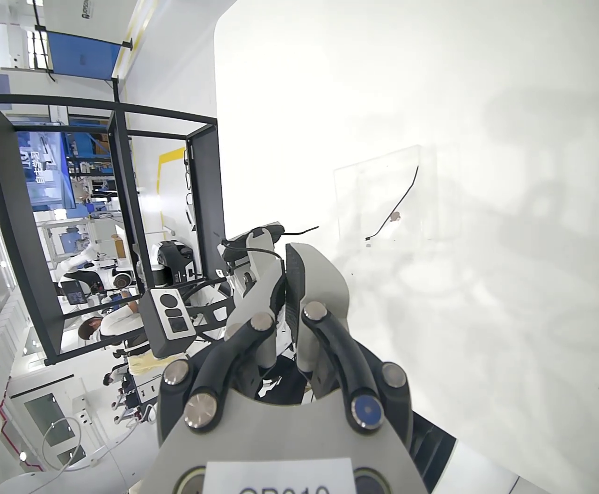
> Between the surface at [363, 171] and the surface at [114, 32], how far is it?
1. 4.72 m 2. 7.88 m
1
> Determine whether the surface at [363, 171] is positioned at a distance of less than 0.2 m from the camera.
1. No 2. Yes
1
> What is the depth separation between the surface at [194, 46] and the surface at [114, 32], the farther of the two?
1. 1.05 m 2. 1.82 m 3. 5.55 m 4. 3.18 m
1
